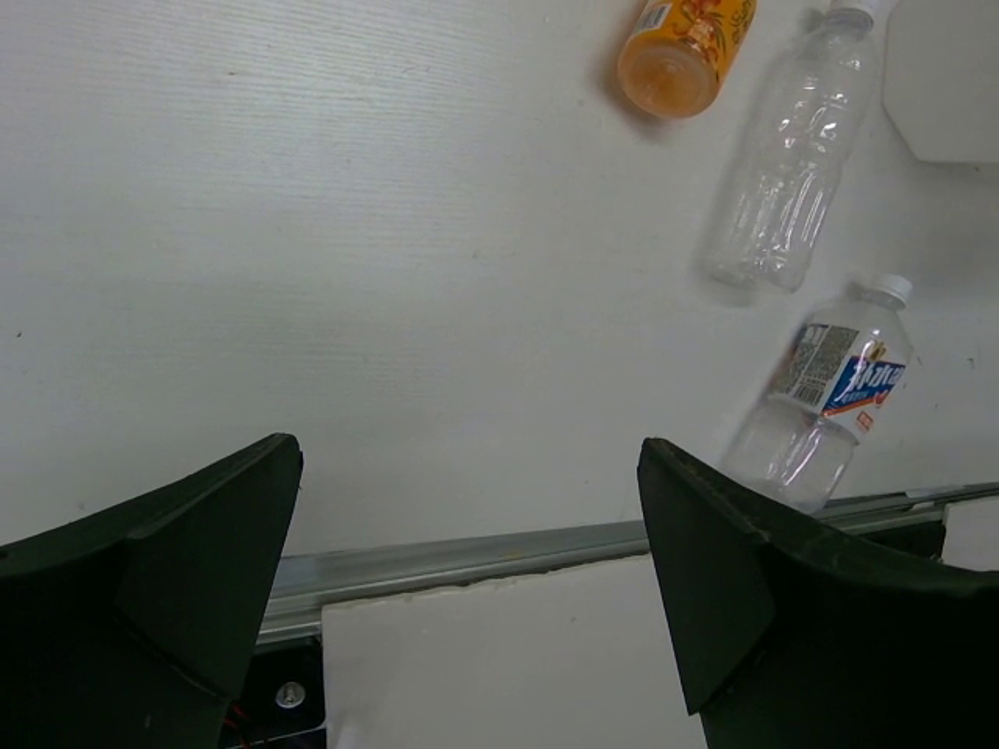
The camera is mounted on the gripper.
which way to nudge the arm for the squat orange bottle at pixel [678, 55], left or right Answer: right
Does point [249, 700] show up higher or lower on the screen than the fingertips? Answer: lower
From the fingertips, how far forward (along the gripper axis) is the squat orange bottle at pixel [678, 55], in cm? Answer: 28.1 cm
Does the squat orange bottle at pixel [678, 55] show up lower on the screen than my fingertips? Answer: no
